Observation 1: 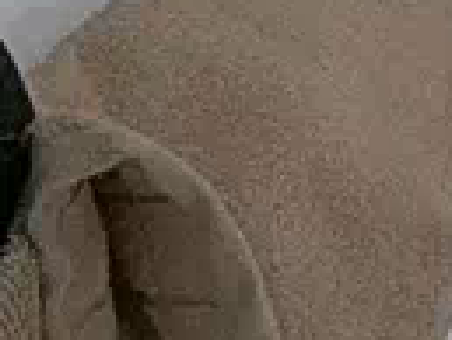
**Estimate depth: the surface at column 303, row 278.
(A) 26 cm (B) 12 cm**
A

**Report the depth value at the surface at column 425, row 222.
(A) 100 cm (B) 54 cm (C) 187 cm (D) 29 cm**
D

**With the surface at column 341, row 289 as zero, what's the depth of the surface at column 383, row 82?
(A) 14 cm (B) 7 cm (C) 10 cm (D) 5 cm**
D

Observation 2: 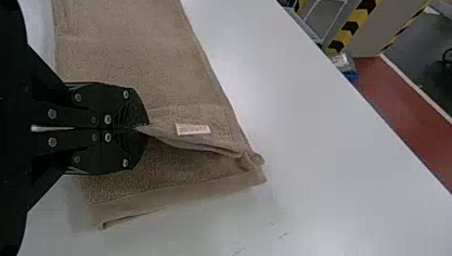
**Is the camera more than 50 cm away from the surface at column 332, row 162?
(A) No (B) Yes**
A

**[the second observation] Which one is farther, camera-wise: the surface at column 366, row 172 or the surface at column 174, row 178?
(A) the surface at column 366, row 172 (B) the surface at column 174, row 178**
A

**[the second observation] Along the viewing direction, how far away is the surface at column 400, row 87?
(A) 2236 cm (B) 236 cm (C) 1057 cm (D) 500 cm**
B

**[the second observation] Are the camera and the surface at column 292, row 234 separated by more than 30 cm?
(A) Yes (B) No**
B

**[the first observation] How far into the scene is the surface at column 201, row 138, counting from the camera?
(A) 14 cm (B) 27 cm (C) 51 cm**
B

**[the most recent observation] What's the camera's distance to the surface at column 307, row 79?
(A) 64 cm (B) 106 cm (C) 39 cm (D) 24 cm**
C

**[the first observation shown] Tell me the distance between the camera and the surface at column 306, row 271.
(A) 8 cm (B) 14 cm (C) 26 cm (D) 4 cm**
C

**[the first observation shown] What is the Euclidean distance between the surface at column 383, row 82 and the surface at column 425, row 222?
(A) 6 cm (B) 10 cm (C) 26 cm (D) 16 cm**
A

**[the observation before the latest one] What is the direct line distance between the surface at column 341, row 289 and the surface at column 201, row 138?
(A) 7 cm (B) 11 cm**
A

